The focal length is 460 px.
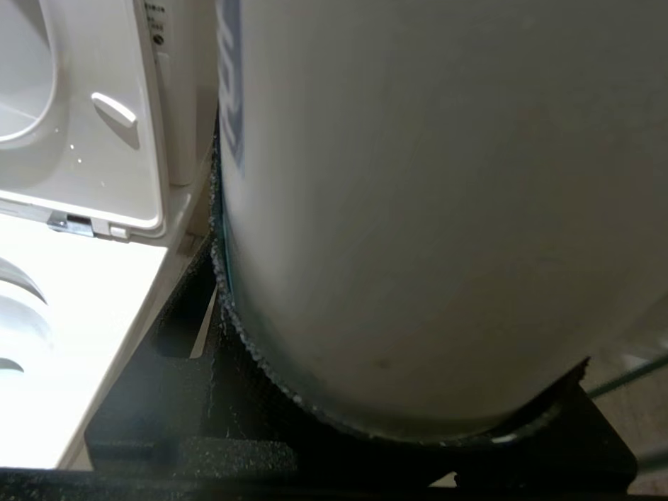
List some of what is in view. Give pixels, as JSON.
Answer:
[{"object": "fat white cleaner bottle", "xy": [439, 172]}]

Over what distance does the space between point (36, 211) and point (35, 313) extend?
0.430ft

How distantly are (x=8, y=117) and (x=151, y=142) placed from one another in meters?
0.163

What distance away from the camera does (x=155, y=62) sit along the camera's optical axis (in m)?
0.403

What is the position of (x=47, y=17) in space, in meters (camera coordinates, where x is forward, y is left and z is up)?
(0.353, 0.237, 0.193)

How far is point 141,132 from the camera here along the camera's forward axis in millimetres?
436

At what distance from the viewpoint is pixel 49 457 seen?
1.309ft

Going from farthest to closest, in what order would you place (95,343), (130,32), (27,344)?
1. (27,344)
2. (95,343)
3. (130,32)

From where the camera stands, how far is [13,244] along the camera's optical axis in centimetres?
50.6

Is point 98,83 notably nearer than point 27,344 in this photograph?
Yes

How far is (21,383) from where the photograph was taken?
0.595 meters

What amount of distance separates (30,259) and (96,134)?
0.610 feet

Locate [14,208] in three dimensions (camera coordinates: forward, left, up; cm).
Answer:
(51.3, 38.6, 5.1)

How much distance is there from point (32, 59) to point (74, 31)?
0.086 metres

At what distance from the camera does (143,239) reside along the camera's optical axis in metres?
0.544

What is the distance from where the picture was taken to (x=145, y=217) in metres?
0.514

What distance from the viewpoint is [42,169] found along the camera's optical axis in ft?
1.536

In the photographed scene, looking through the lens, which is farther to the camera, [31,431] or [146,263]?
[146,263]
